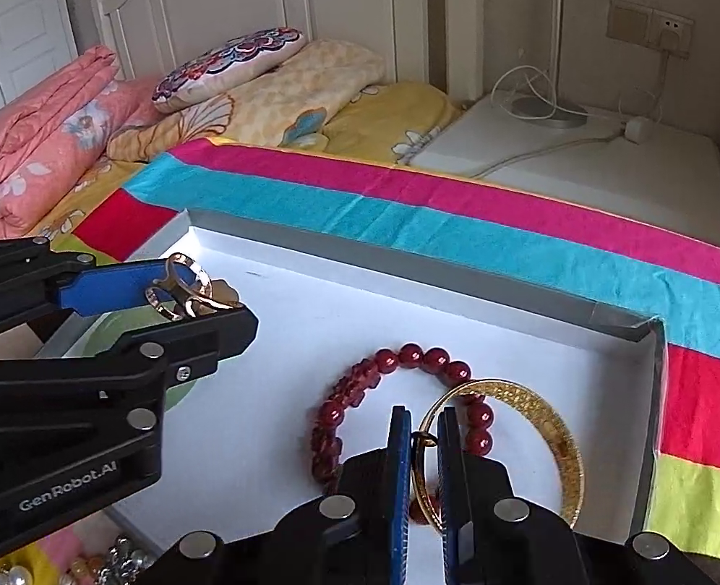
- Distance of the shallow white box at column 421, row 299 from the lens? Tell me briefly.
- The shallow white box at column 421, row 299 appears at a camera distance of 22.7 cm.
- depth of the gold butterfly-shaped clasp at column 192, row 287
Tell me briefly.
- The camera is separated from the gold butterfly-shaped clasp at column 192, row 287 by 16.2 cm.
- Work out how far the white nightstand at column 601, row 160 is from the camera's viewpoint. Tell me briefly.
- The camera is separated from the white nightstand at column 601, row 160 by 61.1 cm.
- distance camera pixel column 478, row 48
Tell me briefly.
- From the lens, pixel column 478, row 48 is about 83.0 cm away.
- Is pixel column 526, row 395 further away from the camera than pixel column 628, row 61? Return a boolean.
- false
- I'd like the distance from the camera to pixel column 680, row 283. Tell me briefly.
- Pixel column 680, row 283 has a depth from the camera of 21.7 cm.
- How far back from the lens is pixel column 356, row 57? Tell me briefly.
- Pixel column 356, row 57 has a depth from the camera of 92.2 cm.
